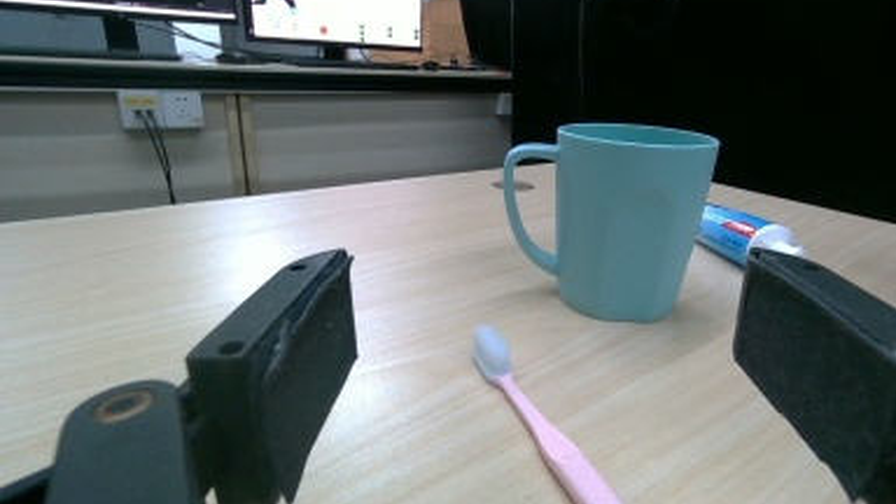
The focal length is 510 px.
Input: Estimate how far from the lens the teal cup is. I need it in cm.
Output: 25.8cm.
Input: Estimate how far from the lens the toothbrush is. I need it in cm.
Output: 18.8cm.
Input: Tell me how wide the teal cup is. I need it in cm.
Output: That'd be about 10.8cm.
